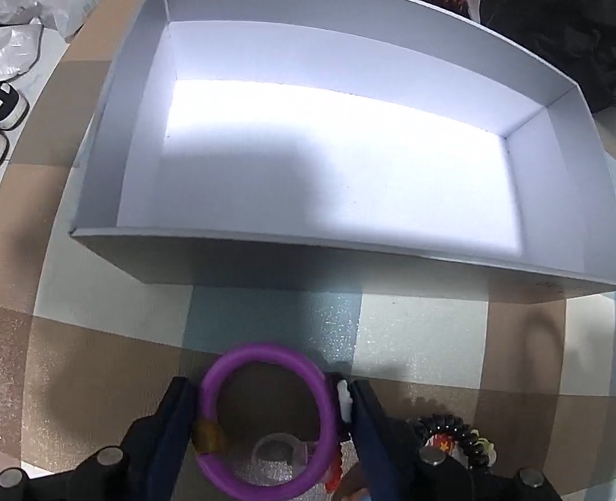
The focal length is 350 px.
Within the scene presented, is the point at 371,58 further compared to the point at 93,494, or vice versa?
the point at 371,58

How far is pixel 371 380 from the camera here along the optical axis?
0.419 ft

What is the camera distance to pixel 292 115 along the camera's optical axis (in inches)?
5.78

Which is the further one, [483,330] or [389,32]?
[483,330]

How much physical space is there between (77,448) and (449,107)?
22.2cm

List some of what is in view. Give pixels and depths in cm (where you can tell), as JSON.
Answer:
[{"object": "purple ring", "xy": [268, 423]}, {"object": "checked cloth", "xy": [419, 324], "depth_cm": 13.7}, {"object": "grey box", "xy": [574, 278]}]

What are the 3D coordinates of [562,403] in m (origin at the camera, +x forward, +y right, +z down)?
(0.145, 0.145, 0.076)

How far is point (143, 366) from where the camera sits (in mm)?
111

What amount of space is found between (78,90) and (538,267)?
19.4cm

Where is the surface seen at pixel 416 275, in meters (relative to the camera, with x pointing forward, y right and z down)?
(0.095, 0.030, 0.006)

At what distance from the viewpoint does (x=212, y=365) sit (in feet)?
0.38

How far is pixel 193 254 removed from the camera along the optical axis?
7.8cm

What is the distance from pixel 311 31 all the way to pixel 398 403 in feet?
0.49

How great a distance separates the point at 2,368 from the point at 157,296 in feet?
0.25

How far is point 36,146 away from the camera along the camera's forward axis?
12.0cm

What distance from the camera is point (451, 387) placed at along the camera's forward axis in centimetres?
13.4

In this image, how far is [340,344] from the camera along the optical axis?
129 mm

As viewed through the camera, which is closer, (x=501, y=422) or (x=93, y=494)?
(x=93, y=494)
